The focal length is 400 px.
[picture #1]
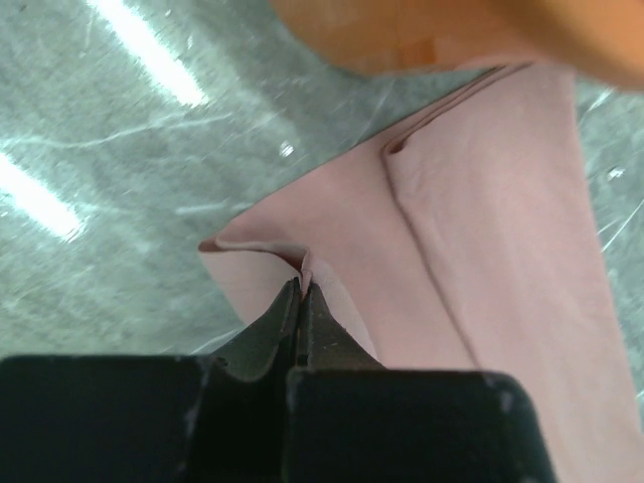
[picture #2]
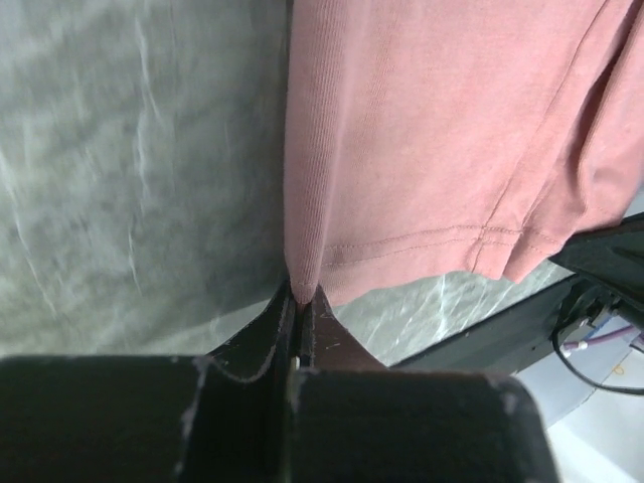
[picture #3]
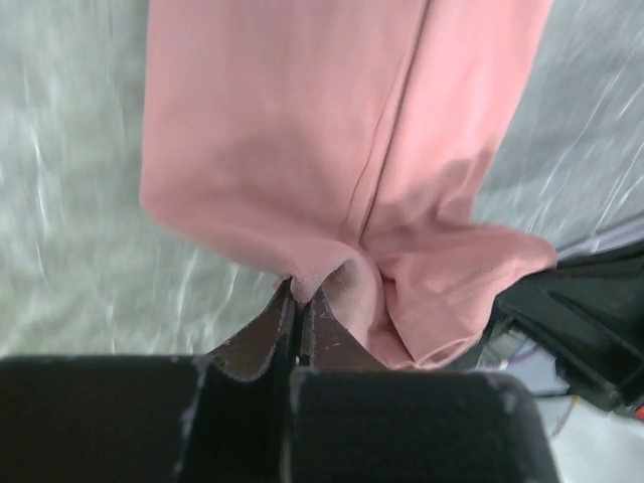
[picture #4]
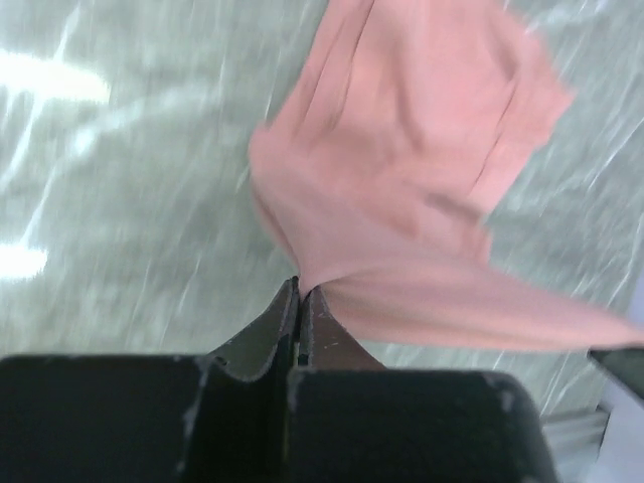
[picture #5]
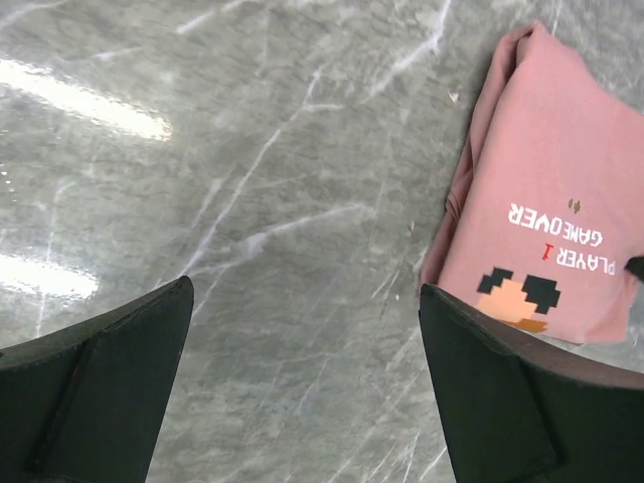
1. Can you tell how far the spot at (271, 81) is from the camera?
~244 mm
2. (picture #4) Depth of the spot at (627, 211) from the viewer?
~526 mm
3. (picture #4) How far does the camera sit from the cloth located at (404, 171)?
~332 mm
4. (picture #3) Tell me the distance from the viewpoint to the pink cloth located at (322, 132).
~215 mm
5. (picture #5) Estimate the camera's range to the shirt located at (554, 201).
~296 mm
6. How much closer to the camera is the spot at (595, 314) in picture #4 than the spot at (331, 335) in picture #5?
49 mm
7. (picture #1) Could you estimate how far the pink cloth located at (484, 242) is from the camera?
~274 mm
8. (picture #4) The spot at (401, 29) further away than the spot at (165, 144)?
yes
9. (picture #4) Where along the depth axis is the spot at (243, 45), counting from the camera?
~269 mm
